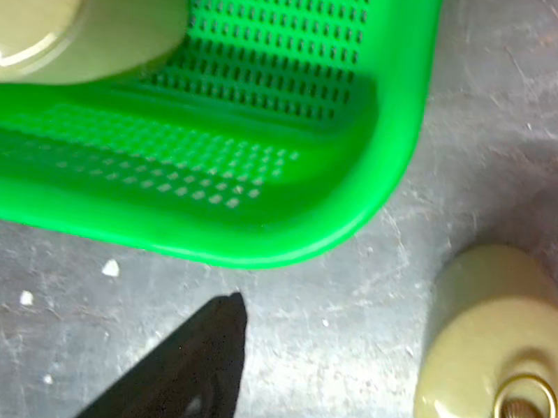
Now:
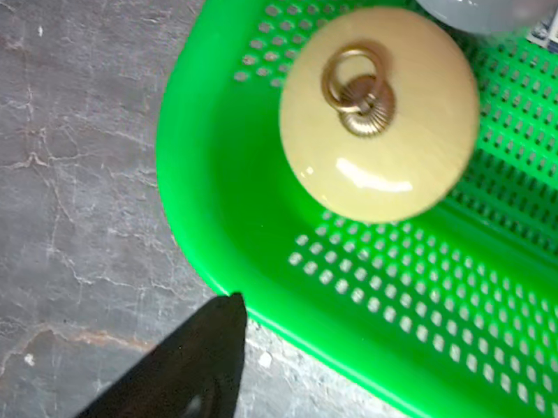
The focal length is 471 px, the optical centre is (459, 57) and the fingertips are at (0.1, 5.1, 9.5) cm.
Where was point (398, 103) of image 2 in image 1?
out of view
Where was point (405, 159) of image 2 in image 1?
[8, 6]
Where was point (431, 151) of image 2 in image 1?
out of view
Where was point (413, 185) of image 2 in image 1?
[25, 27]
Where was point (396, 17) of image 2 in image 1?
out of view
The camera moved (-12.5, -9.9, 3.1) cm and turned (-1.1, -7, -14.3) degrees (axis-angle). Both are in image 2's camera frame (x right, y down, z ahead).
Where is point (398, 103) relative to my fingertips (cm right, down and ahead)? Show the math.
Match in image 1: out of view, so can't triangulate
Depth ≈ 17.5 cm
Right of the camera = (x - centre x) * depth / focal length = (398 - 459) * 17.5 / 471 = -2.3 cm
Down from the camera = (y - centre y) * depth / focal length = (103 - 57) * 17.5 / 471 = 1.7 cm
Offset = (right, down, depth) - fingertips = (-2.3, 1.7, 17.5) - (0.1, 5.1, 9.5) = (-2.4, -3.4, 8.0) cm
Is that point where the fingertips would close? no
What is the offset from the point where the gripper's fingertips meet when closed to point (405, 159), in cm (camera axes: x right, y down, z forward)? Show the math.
Match in image 1: (8, 6)
Lens distortion: small
With the camera's turn undone = (8, 6) rotated by (1.1, 7, 14.3) degrees = (129, -91)
Disparity in x = 129 - 405 = -276 px
Pixels from centre = 129 - 459 = -330 px
Depth = (focal length * move right - pixels from centre * move ahead) / disparity = (471 * (-12.5) - (-330) * 3.1) / (-276) = (-5887.5 - (-1023)) / (-276) = -4864.5 / (-276) = 17.6 cm
Right of the camera ≈ -2.0 cm
Down from the camera ≈ 3.5 cm
Offset = (right, down, depth) - fingertips = (-2.0, 3.5, 17.6) - (0.1, 5.1, 9.5) = (-2.1, -1.6, 8.1) cm
Is that point where the fingertips would close? no
